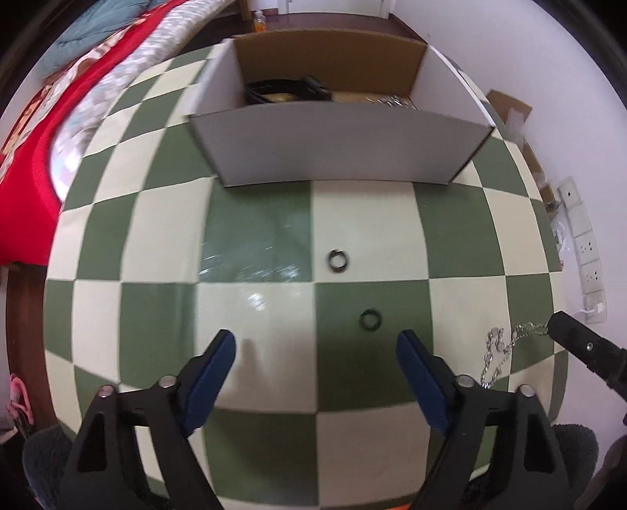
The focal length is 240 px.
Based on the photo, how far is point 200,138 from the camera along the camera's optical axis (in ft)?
0.364

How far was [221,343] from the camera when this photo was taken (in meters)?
0.099

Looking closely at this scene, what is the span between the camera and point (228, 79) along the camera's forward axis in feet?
0.445

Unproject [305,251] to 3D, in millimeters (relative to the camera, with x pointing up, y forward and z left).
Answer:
(9, 152, 7)

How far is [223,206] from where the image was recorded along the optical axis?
0.522 feet

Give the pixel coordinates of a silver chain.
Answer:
(497, 353)

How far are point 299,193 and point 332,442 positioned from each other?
167 millimetres

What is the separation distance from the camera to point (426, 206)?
0.163m

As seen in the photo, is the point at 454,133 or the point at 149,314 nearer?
the point at 454,133

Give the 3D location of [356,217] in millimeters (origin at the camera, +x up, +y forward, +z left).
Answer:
(33, 159, -28)

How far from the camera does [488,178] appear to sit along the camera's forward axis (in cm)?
17.4

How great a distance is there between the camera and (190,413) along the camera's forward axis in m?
0.061

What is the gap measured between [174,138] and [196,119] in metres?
0.121

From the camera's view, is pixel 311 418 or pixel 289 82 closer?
pixel 311 418

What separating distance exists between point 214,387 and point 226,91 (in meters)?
0.190

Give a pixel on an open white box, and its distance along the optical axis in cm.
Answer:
(336, 149), 13.4 cm

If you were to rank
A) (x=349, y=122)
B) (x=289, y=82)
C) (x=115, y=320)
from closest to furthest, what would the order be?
(x=349, y=122), (x=115, y=320), (x=289, y=82)

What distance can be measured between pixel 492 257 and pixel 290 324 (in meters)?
0.162

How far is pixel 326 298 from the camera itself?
0.474 ft
